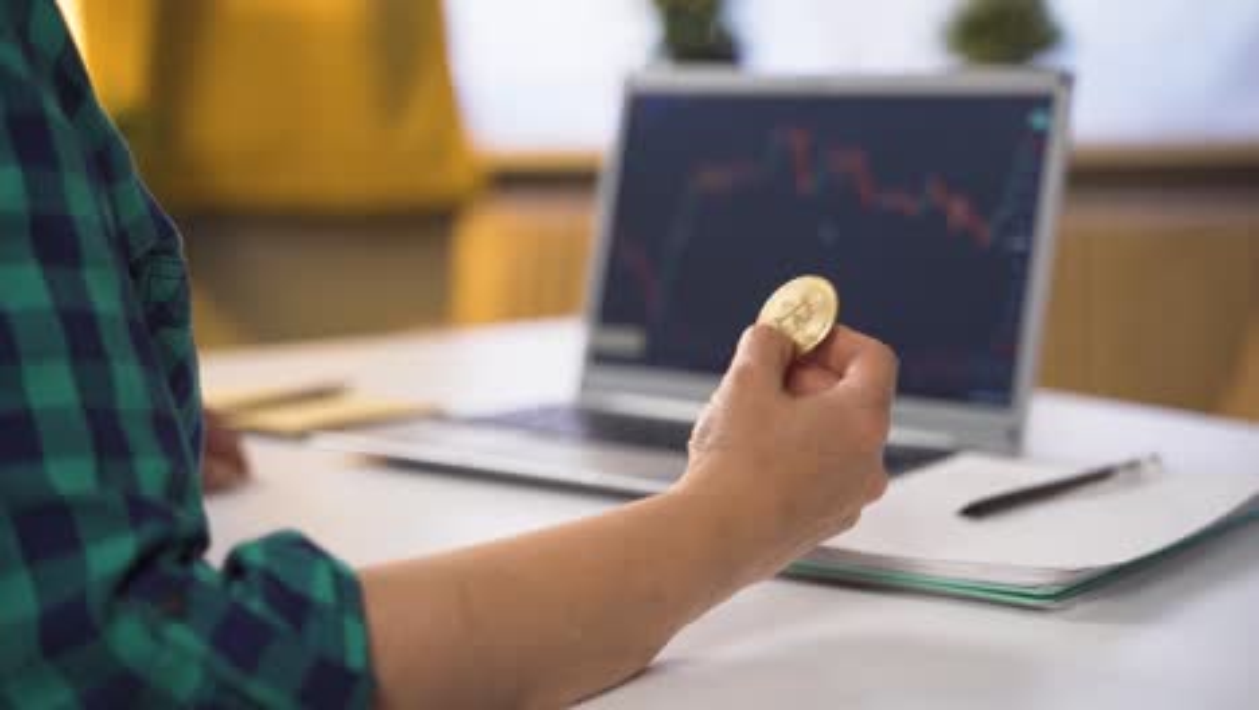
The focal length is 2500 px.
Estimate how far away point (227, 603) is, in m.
0.938
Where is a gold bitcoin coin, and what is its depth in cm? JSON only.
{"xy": [803, 310], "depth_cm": 114.5}
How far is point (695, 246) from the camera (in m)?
1.643
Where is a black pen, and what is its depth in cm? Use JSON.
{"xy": [1050, 488], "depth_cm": 126.4}
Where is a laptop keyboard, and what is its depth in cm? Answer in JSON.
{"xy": [657, 434], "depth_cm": 150.8}
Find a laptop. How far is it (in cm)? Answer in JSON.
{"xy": [776, 221], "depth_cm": 160.6}
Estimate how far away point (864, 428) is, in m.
1.090
